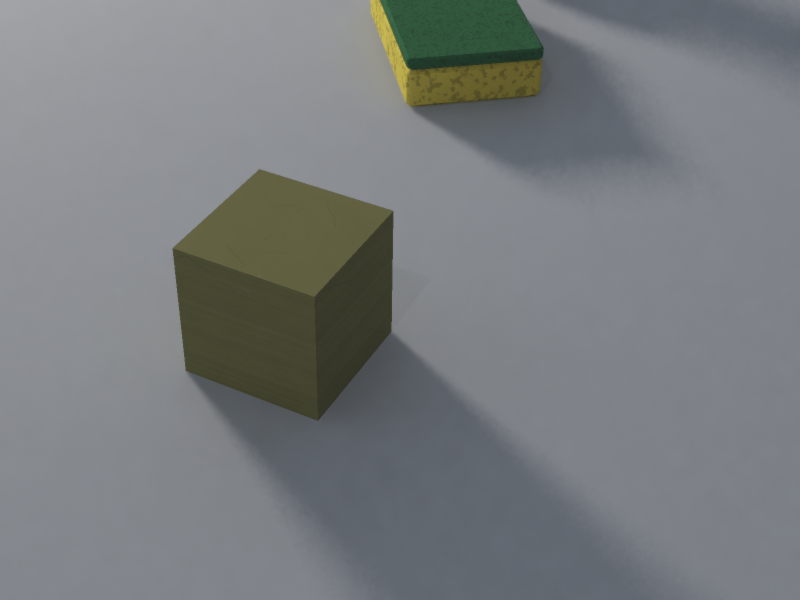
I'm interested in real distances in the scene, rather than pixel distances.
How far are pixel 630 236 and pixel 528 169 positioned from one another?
2.41 inches

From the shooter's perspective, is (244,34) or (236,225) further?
(244,34)

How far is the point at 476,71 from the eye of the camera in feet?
2.05

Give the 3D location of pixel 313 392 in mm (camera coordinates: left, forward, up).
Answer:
(29, 460, -31)

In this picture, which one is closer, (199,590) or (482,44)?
(199,590)

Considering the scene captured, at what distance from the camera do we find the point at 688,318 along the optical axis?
1.687 ft

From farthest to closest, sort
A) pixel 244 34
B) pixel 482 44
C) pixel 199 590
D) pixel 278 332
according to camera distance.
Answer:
pixel 244 34 > pixel 482 44 > pixel 278 332 > pixel 199 590

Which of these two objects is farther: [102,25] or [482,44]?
[102,25]

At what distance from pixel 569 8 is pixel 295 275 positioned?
12.92 inches

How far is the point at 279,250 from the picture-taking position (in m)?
0.45

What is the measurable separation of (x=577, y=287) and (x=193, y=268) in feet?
0.51

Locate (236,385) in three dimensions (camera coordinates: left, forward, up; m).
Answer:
(0.057, 0.478, -0.030)

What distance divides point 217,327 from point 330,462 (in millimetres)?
60

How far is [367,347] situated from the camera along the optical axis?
0.49m

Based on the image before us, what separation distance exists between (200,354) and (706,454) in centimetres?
17.6

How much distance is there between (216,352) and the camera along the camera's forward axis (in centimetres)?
47.3

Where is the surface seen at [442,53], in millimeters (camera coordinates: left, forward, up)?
(-19, 618, 111)

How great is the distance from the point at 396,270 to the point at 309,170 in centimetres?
7.9

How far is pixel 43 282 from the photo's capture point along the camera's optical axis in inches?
20.67

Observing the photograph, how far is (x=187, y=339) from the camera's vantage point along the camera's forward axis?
18.75 inches

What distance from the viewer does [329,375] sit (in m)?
0.47

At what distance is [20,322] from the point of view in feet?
1.66

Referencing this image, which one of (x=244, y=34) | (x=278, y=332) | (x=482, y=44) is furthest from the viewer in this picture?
(x=244, y=34)
